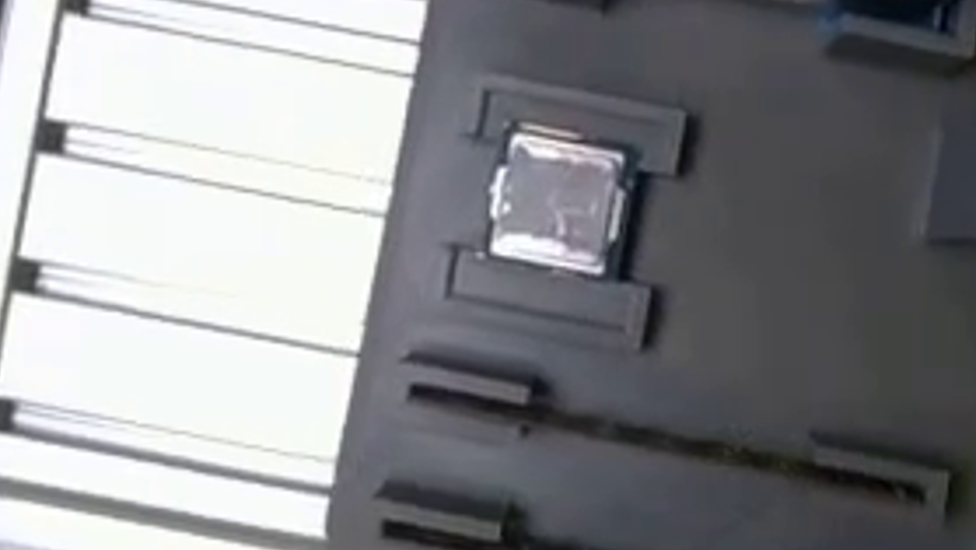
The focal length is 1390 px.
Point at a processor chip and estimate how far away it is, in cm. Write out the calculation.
Position in the image: (557, 187)
Edge pixels: (490, 188), (624, 215)
Apparent size = √((624 − 490)² + (215 − 188)²) = 137 px
True size ≈ 3.5 cm
Distance = focal length × true size ÷ apparent size = 1390 × 3.5 ÷ 137 = 35.5 cm
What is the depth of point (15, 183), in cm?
37.9
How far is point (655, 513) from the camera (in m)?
0.371
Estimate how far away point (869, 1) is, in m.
0.344
